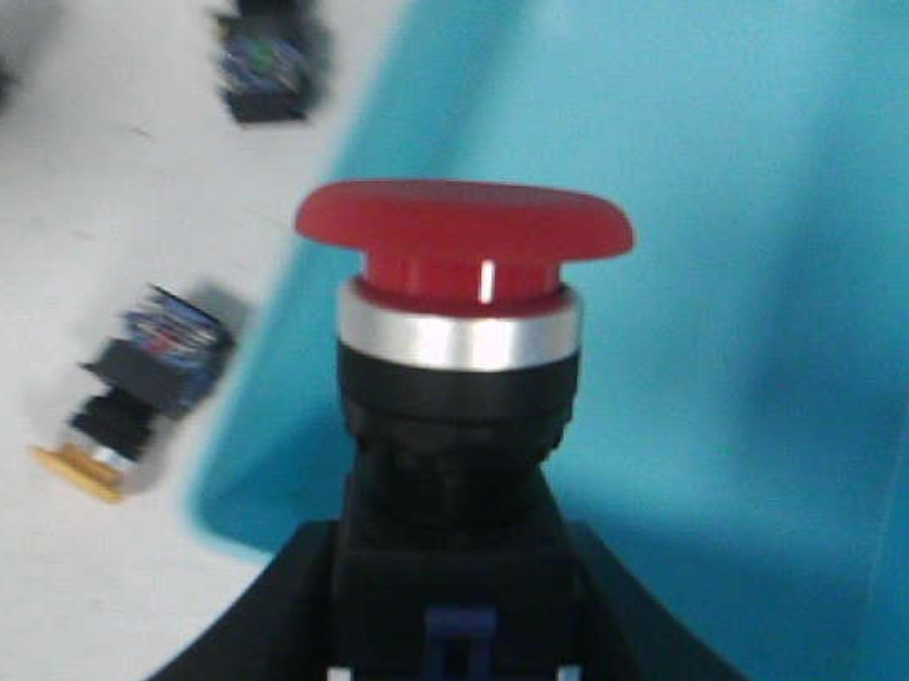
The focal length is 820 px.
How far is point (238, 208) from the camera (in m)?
0.36
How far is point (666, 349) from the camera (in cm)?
33.5
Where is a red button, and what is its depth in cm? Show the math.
Position in the image: (455, 247)
Endpoints: (315, 238), (603, 257)
Span in pixels = √((603 - 315)² + (257 - 238)²) = 289 px
Real span ≈ 3.2 cm
Depth = focal length × real span / span in pixels = 820 × 3.2 / 289 = 9.1 cm
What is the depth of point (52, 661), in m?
0.32
